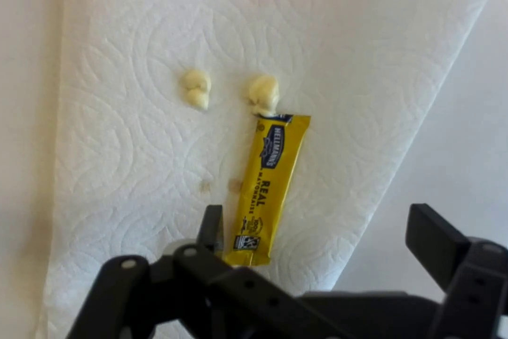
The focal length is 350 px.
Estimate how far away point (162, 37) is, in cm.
14.0
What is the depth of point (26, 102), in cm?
15.3
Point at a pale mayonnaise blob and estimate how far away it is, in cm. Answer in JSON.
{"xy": [263, 92], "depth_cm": 15.3}
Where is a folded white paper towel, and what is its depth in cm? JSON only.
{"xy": [115, 141], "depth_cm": 16.3}
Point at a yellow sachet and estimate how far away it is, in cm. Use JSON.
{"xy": [262, 197], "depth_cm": 18.1}
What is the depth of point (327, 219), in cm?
20.3
